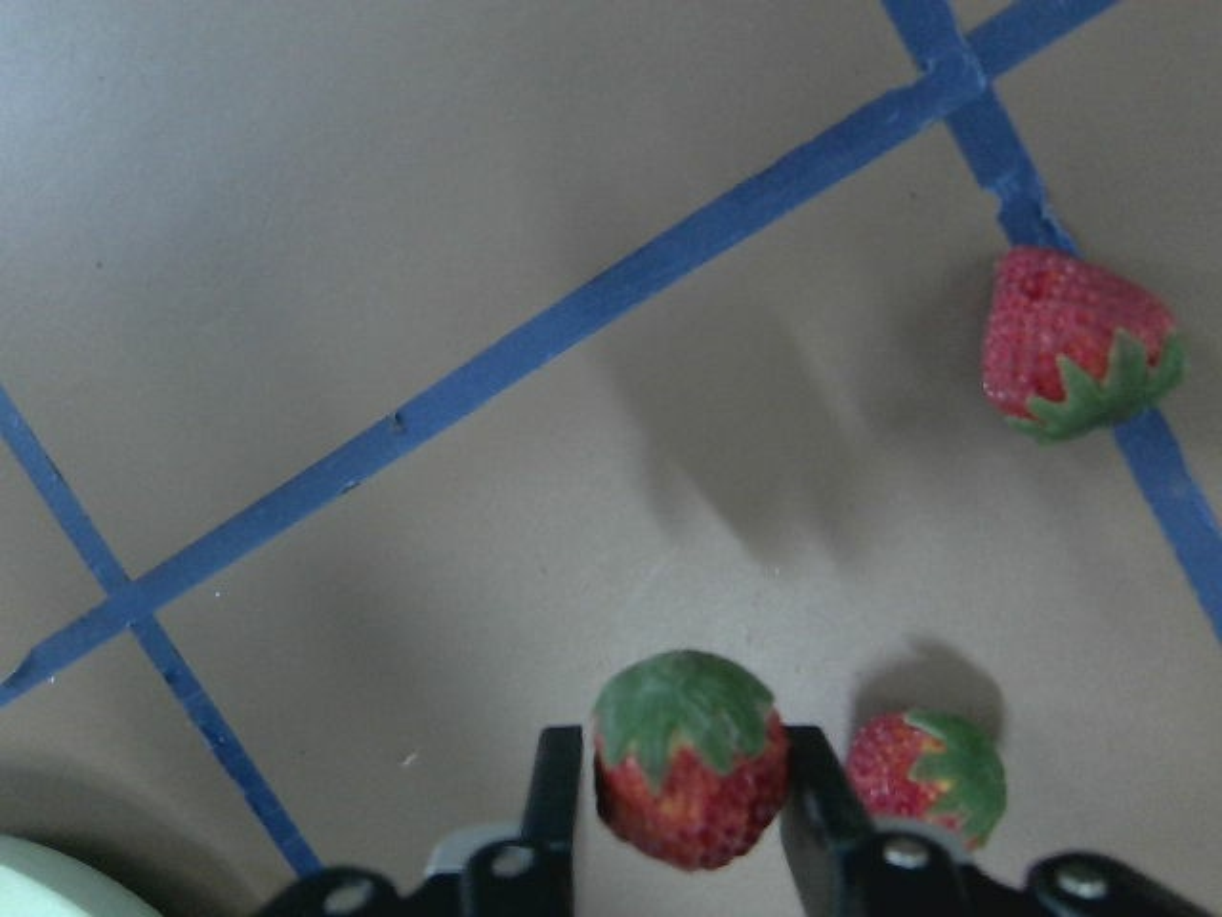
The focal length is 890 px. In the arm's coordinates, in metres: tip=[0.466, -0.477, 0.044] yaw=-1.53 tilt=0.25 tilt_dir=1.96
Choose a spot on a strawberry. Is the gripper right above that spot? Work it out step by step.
Strawberry: pixel (688, 765)
Where the gripper would land: (681, 780)
Gap right in the image: about 0.005 m
Gap up in the image: about 0.015 m
Image right, in the arm's axes = (cos(yaw), sin(yaw)) = (cos(-1.53), sin(-1.53)) = (0.041, -0.999)
Image up, in the arm's axes = (-sin(yaw), cos(yaw)) = (0.999, 0.041)
Move = gap right * image right + gap up * image up = 0.005 * (0.041, -0.999) + 0.015 * (0.999, 0.041) = (0.015, -0.004) m
Goal = tip + move = (0.466, -0.477) + (0.015, -0.004) = (0.481, -0.481) m
Length of the move = sqrt(0.015^2 + (-0.004)^2) = 0.016 m
Lined up (within 0.02 m)? 0.016 < 0.02, so yes
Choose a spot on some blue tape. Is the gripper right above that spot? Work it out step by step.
Blue tape: pixel (631, 289)
Where the gripper would land: (681, 780)
Gap right in the image: about -0.018 m
Gap up in the image: about 0.087 m
Image right, in the arm's axes = (cos(yaw), sin(yaw)) = (cos(-1.53), sin(-1.53)) = (0.041, -0.999)
Image up, in the arm's axes = (-sin(yaw), cos(yaw)) = (0.999, 0.041)
Move = gap right * image right + gap up * image up = -0.018 * (0.041, -0.999) + 0.087 * (0.999, 0.041) = (0.086, 0.022) m
Goal = tip + move = (0.466, -0.477) + (0.086, 0.022) = (0.552, -0.455) m
Length of the move = sqrt(0.086^2 + 0.022^2) = 0.089 m
Lined up (within 0.02 m)? 0.089 >= 0.02, so no
